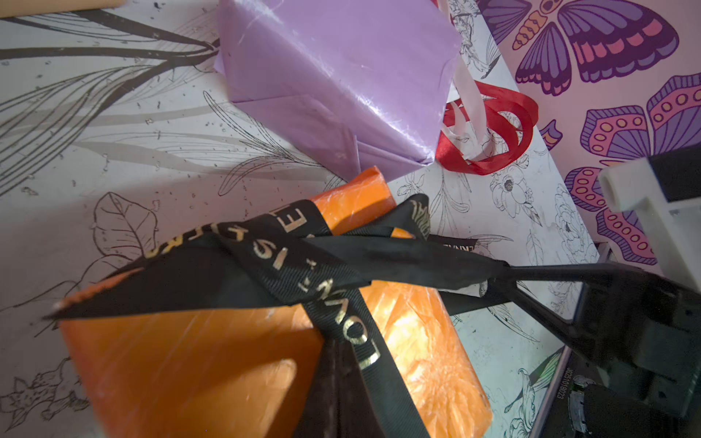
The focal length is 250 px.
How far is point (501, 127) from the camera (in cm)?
33.5
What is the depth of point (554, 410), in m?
0.27
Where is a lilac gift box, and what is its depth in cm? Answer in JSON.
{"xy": [339, 72], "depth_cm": 13.2}
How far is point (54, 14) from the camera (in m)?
0.14
